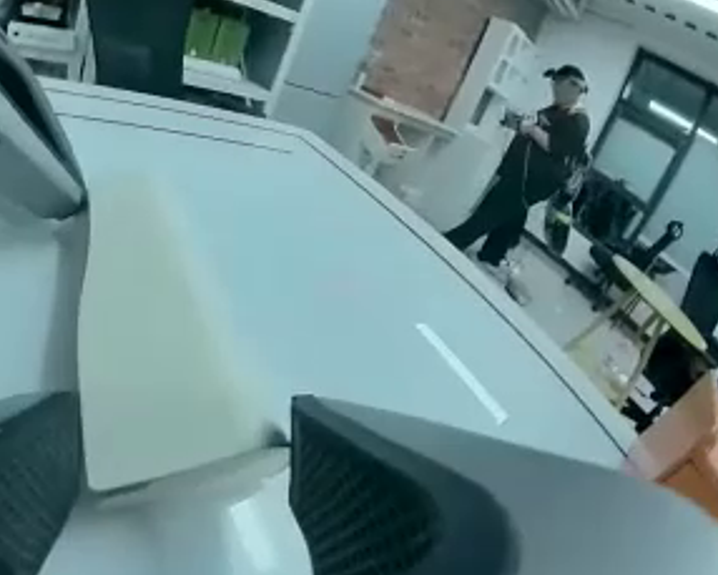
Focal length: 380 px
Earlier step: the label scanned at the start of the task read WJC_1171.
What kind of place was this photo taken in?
It is an indoor room that looks like an office or workspace, with a large white table in front.
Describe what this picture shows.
A tilted view from a gripper shows a pale, flat, cloth-like or sheet-like item near its dark ridged jaws over a white table, with a person in dark clothes and a cap standing in the background of the room.
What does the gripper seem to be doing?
It seems to be handling a pale, thin, flat item above or on the white table.
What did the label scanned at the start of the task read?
WJC_1171
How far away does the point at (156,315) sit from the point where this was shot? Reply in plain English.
The distance between the camera and the point at (156,315) comes out to 0.124 meters.
